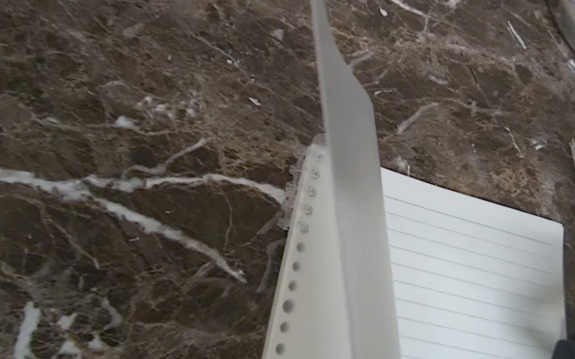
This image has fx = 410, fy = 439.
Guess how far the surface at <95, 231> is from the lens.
21.5 cm
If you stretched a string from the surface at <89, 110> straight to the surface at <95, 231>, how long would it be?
6.1 cm
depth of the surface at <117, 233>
21.6 cm
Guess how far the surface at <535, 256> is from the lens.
24.9 cm
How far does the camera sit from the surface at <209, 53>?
25.7 cm
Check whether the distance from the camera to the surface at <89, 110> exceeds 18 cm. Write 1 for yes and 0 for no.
1
